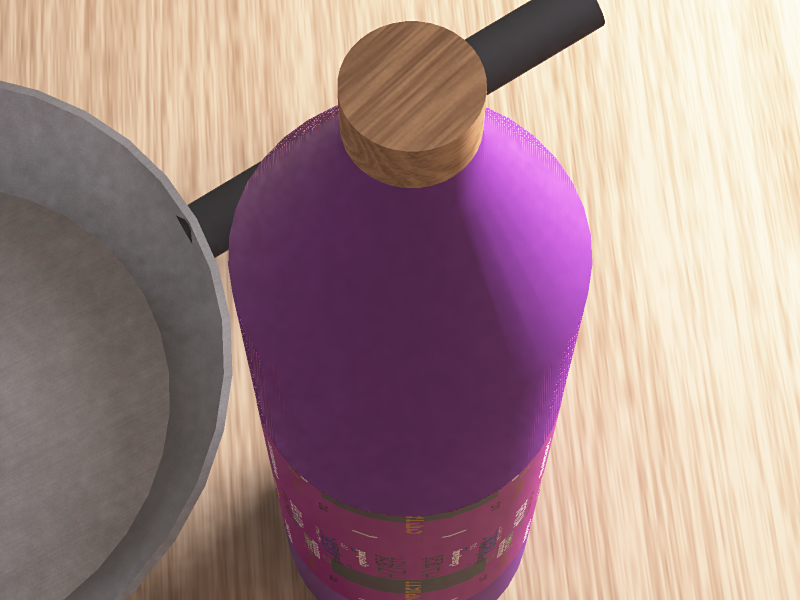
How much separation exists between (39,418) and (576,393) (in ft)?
0.657

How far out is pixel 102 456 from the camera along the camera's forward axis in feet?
2.096

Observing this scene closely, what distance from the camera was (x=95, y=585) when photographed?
606 millimetres

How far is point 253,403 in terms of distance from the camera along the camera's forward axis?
65.1 cm

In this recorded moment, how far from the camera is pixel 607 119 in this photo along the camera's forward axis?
0.699 m

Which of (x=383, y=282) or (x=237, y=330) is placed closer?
(x=383, y=282)

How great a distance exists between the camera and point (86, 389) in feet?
2.130

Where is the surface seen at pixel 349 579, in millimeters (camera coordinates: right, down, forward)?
(-16, 89, 554)

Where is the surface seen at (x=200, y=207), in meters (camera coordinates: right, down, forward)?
(-0.073, -0.034, 0.634)

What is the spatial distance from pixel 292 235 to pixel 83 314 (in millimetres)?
289

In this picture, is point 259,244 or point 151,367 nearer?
point 259,244

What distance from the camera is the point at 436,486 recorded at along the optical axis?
0.451 m

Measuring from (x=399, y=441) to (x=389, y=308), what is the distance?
4.6 centimetres

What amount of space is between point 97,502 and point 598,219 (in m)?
0.221

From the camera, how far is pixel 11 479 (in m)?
0.635

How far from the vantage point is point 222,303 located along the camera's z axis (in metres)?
0.618

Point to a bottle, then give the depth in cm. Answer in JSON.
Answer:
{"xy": [409, 323], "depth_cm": 38.4}
